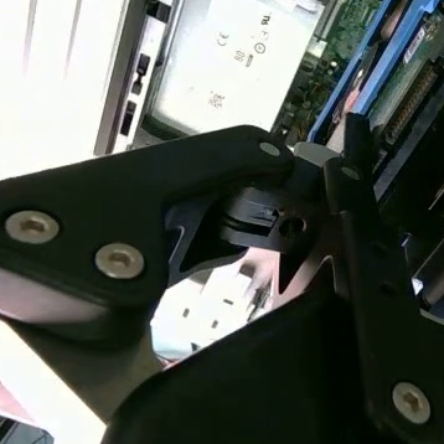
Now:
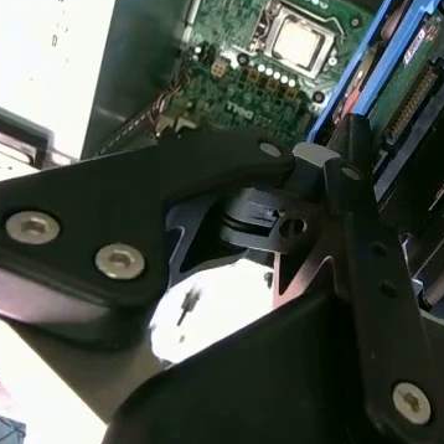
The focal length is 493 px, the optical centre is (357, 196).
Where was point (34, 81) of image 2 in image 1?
[219, 98]
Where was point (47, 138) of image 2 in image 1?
hidden
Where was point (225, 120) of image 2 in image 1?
hidden
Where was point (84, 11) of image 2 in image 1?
[285, 32]
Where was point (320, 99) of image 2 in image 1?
out of view
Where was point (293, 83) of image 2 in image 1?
hidden
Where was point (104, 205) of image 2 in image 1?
on the gripper
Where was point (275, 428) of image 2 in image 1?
on the gripper
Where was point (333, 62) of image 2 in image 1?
out of view
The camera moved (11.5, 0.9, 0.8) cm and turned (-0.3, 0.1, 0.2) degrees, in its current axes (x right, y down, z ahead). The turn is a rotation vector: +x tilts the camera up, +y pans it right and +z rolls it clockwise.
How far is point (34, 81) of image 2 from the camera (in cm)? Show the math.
Same point in image 1: (219, 98)
Lens distortion: too large to triangulate
Depth by eye ≈ 30.8 cm
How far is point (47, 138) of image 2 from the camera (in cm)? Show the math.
Same point in image 1: hidden, so can't triangulate
Depth by eye ≈ 32.8 cm
